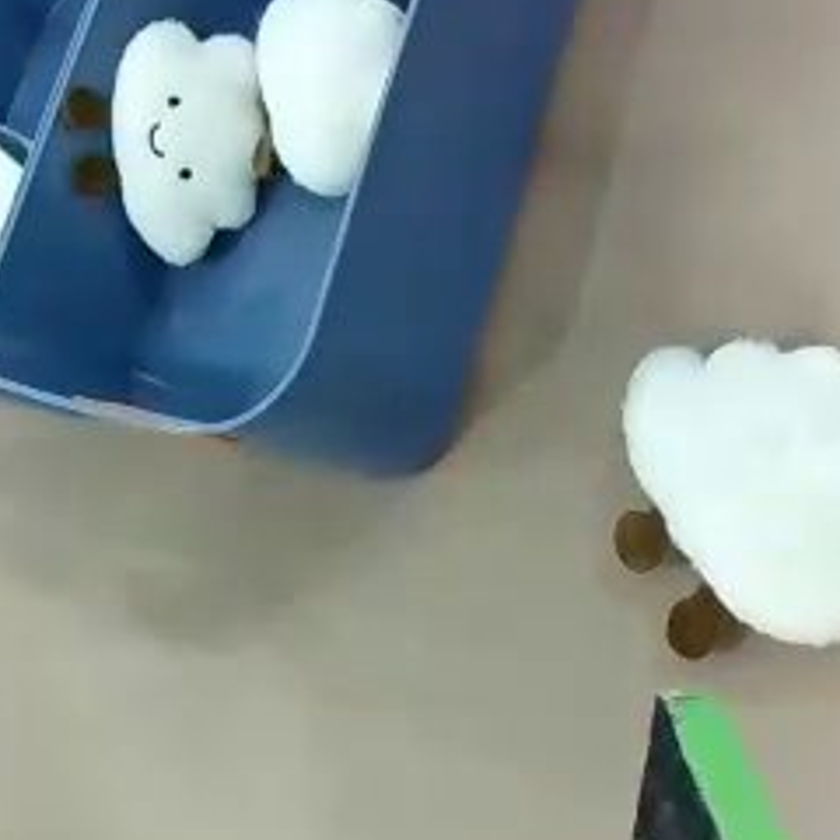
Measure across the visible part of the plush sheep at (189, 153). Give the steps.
Actual size ≈ 10.1 cm
Edge pixels: (189, 33), (189, 264)
Size in the image = 264 - 33 = 231 px
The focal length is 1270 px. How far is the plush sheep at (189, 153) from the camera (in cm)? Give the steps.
Depth = focal length * actual size / size in the image = 1270 * 10.1 / 231 = 55.5 cm
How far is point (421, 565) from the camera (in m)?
0.45
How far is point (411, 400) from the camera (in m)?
0.43
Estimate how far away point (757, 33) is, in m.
0.42
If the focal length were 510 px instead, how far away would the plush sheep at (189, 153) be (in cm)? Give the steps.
Depth = focal length * actual size / size in the image = 510 * 10.1 / 231 = 22.3 cm
